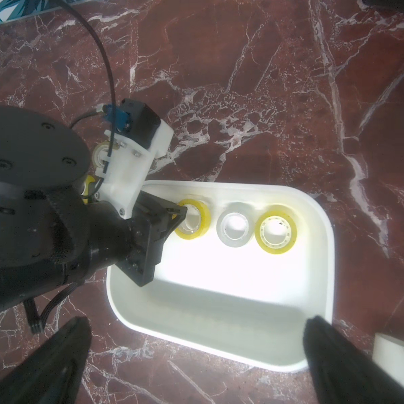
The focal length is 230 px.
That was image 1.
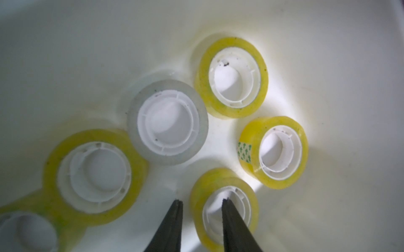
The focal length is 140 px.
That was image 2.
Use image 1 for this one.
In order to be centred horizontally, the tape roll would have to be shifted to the left.
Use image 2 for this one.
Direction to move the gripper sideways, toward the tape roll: right.
